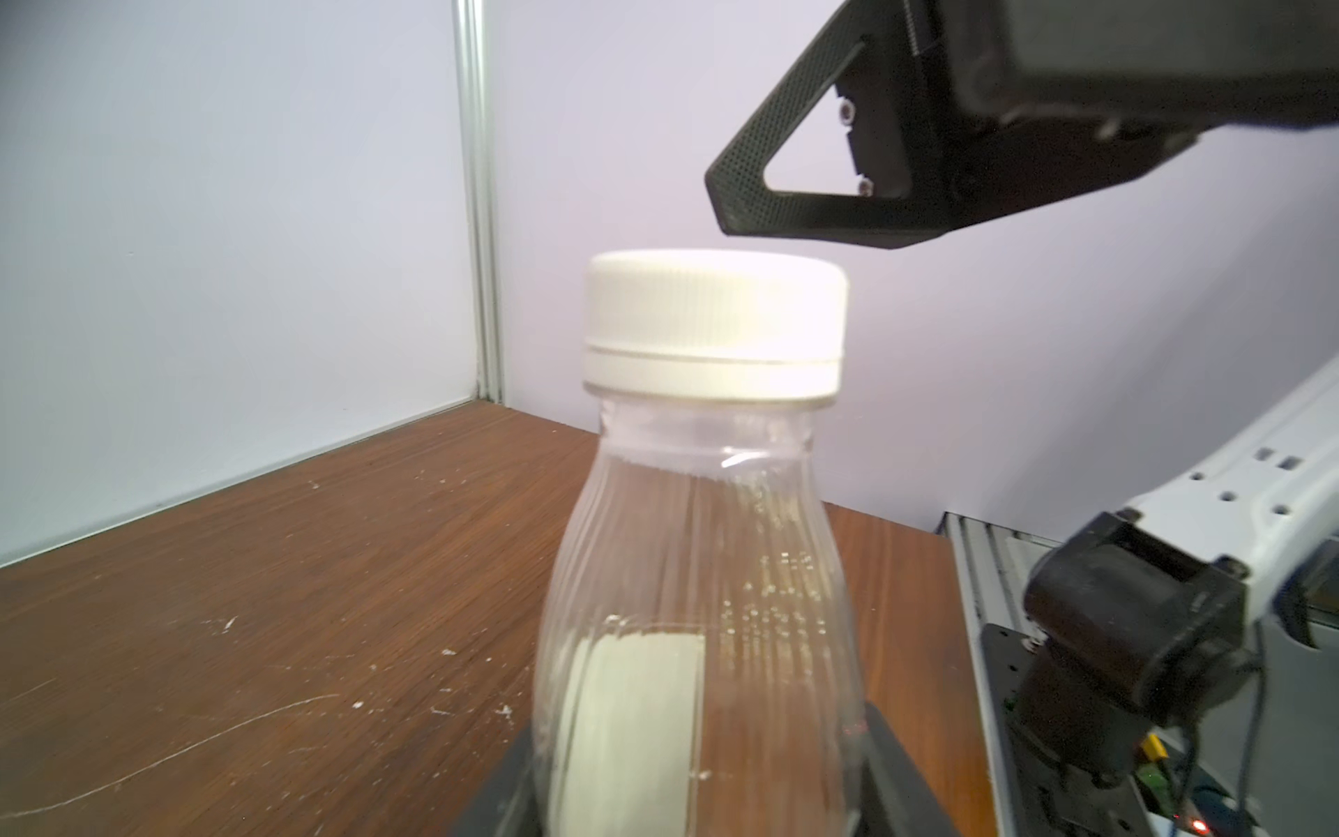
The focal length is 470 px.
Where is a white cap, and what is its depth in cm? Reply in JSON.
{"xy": [704, 323], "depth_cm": 5.8}
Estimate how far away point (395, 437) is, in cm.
61.1
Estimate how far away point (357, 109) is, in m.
0.54
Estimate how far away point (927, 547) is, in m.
0.52
